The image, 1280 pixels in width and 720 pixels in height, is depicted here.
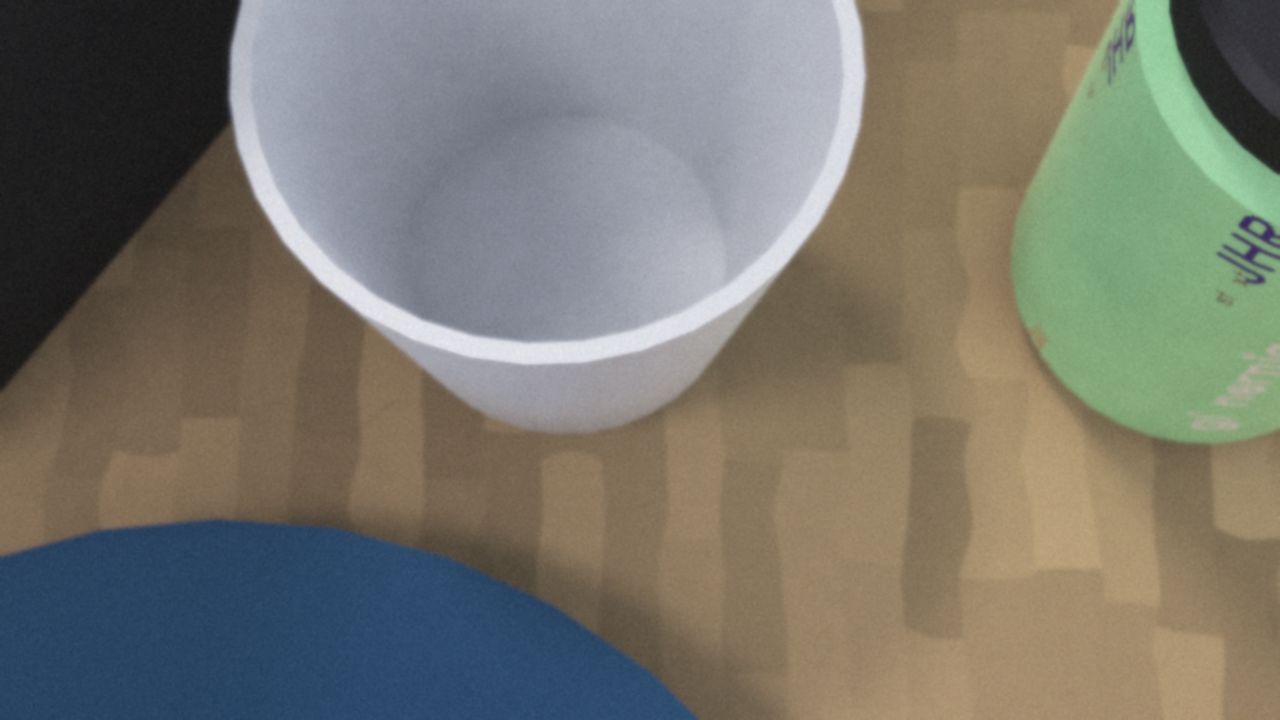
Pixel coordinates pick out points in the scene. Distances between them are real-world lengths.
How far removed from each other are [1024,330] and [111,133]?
0.166m

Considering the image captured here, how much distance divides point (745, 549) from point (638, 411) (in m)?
0.031

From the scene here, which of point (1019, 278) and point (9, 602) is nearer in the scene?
point (9, 602)

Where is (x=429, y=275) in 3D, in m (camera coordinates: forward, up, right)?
(0.350, 0.015, -0.038)

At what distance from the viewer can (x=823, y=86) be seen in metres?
0.285

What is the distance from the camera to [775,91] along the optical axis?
310mm

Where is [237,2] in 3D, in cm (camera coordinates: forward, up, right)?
(33.9, 6.3, -7.1)

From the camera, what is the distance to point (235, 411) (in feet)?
1.138

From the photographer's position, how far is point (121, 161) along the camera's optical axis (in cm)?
33.6

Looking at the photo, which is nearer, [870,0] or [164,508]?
[164,508]

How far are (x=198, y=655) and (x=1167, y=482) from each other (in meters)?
0.171

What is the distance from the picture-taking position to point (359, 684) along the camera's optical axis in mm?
318

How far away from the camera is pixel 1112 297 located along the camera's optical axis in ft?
0.992

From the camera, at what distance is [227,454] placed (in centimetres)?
34.4

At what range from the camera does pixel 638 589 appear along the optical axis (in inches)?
13.26

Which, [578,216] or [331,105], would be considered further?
[578,216]

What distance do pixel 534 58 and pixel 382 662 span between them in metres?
0.110

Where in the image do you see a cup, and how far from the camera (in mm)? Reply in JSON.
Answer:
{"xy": [548, 178], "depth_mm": 356}
